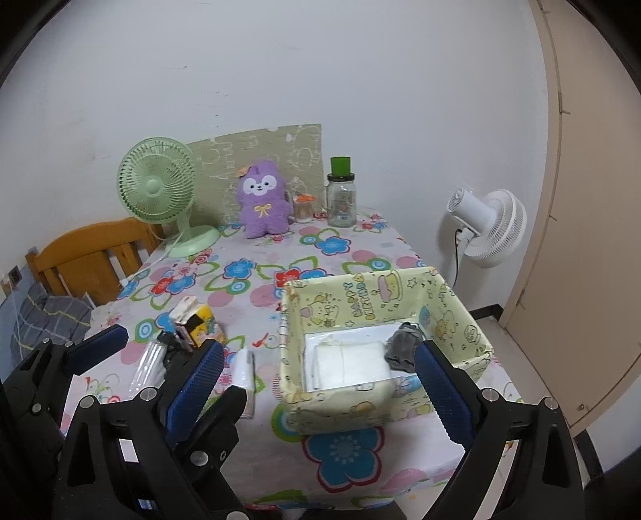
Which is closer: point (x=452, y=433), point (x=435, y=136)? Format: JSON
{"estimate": "point (x=452, y=433)"}
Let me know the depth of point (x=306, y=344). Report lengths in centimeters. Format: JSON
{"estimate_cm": 32.0}
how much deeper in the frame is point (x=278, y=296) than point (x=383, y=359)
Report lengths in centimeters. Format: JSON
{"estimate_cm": 15.8}
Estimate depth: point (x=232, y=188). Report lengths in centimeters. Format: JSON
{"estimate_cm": 69.3}
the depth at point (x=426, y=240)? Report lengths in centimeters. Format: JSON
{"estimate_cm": 88.0}
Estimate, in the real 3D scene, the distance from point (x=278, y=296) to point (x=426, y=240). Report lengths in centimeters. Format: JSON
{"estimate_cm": 68.5}
